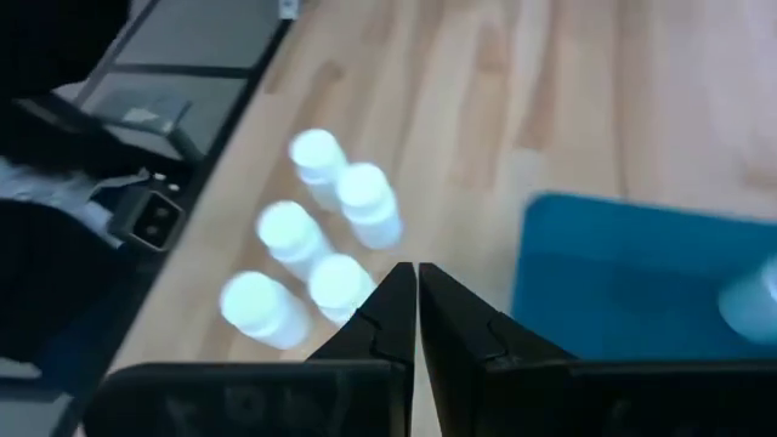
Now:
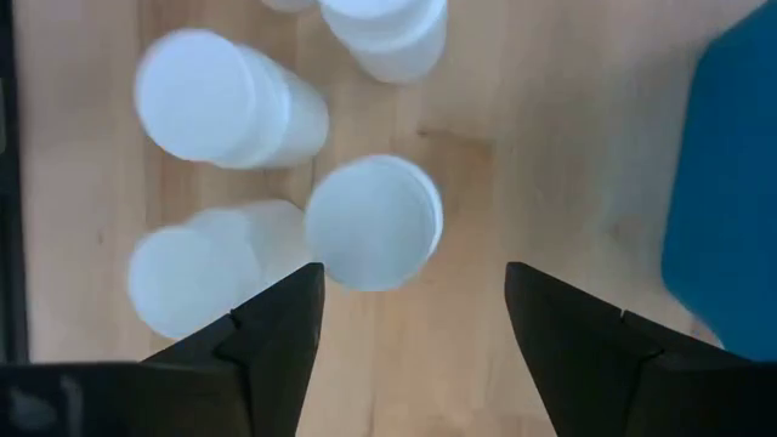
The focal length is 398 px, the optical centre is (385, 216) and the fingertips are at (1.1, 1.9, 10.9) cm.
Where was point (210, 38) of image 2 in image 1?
[294, 204]
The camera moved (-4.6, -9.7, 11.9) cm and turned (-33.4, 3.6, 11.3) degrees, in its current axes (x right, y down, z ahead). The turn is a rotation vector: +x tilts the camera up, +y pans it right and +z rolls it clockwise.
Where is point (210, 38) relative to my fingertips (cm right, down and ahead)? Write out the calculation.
Match in image 1: (294, 204)
Lens distortion: small
Corrected for the turn = (294, 204) rotated by (33.4, -3.6, -11.3) degrees = (217, -37)
Parallax in y = -37 − 38 = -75 px
Pixels from centre = -37 − 216 = -253 px
Depth = (focal length × move down − pixels from centre × move ahead) / parallax = (398 × (-9.7) − (-253) × 11.9) / (-75) = (-3860.6 − (-3010.7)) / (-75) = -849.9 / (-75) = 11.3 cm
Right of the camera = (x − centre x) × depth / focal length = (210 − 385) × 11.3 / 398 = -5.0 cm
Down from the camera = (y − centre y) × depth / focal length = (38 − 216) × 11.3 / 398 = -5.1 cm
From the fingertips = (right, down, depth) − fingertips = (-5.0, -5.1, 11.3) − (1.1, 1.9, 10.9) = (-6.1, -7.0, 0.4) cm
Between the fingers? no
